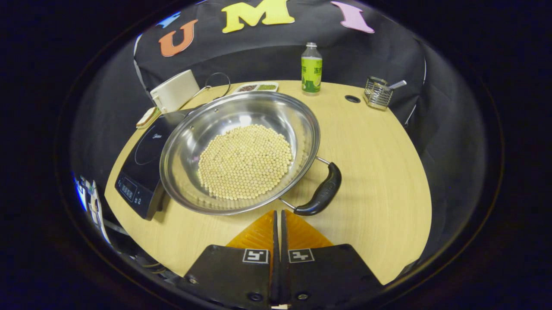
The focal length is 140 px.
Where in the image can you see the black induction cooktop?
(142,172)

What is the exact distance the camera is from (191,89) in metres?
0.490

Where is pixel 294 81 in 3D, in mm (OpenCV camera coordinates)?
(72, -369, 495)

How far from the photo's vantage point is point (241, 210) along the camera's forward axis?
12.6cm

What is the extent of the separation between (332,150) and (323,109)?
0.166 meters

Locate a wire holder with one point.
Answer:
(377, 92)

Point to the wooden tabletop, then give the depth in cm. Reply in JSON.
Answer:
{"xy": [379, 172], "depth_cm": 20.4}

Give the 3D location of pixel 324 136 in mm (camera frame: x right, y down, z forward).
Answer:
(99, -52, 277)

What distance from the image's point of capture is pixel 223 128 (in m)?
0.280

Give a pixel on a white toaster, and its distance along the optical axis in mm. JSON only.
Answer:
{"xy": [174, 91], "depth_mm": 381}

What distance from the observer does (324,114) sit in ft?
1.080

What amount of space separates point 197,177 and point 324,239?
22.4 centimetres

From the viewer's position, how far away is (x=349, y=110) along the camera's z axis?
0.333 meters

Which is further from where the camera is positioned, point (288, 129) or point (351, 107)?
point (351, 107)

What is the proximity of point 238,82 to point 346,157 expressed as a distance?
0.699 meters

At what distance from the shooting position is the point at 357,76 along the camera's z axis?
0.490m

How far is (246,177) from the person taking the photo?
0.215 meters

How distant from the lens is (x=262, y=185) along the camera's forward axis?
0.203 m

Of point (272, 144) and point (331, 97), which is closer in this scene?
point (272, 144)

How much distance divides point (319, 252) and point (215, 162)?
0.752 feet

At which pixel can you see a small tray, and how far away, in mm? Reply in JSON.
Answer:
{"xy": [256, 87], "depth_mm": 447}

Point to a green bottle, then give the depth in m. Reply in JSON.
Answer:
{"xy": [310, 69], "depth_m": 0.312}
